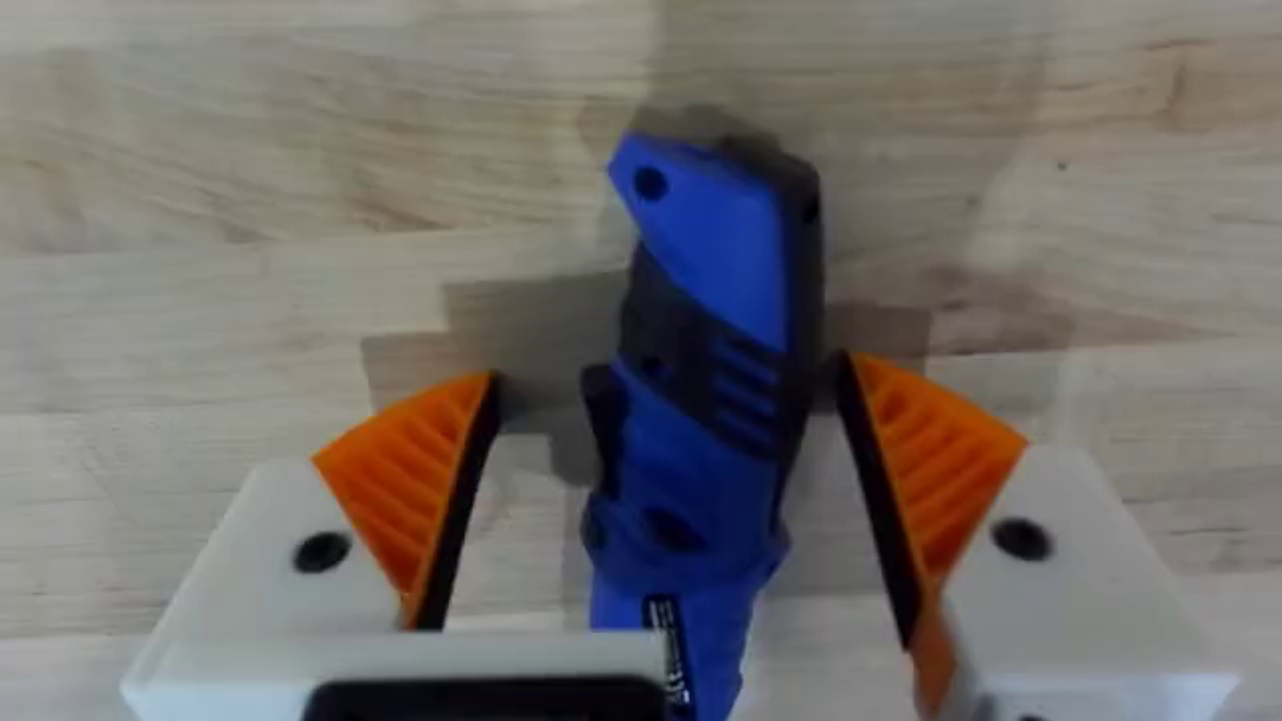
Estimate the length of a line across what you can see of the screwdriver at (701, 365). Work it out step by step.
Physical size ≈ 11.9 cm
Endpoints: (672, 608), (730, 137)
Apparent size = √((730 - 672)² + (608 - 137)²) = 475 px
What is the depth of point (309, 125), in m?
0.170
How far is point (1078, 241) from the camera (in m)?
0.190
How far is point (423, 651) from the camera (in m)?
0.120
